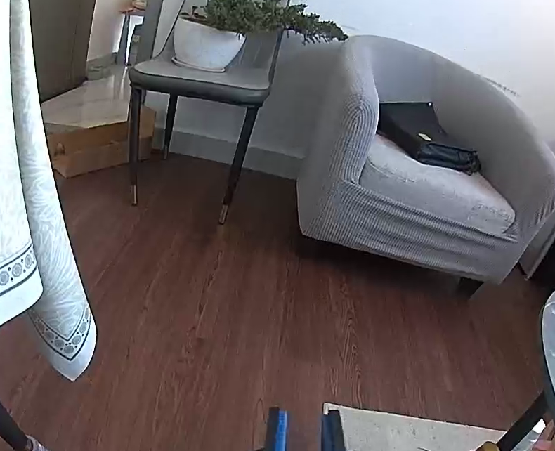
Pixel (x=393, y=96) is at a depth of 141.2 cm.
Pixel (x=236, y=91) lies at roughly 114.4 cm from the camera.
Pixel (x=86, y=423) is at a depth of 65.9 cm.
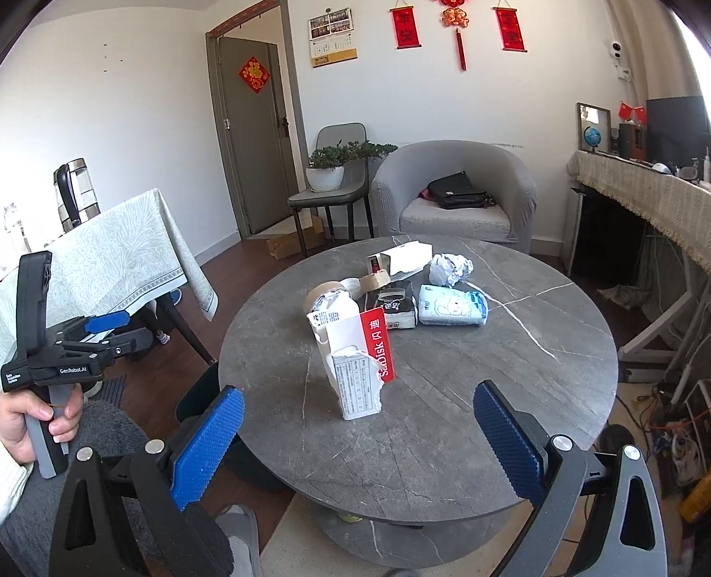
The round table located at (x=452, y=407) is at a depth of 20.4 cm.
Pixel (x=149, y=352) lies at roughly 114.6 cm from the camera.
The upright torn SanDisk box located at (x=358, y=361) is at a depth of 17.9 cm.
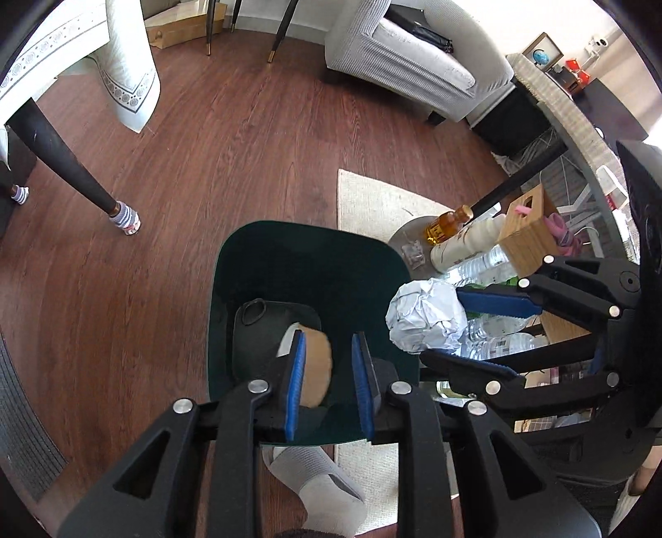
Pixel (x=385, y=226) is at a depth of 67.4 cm.
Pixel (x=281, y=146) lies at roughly 64.6 cm from the camera.
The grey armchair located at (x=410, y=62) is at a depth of 65.7 cm.
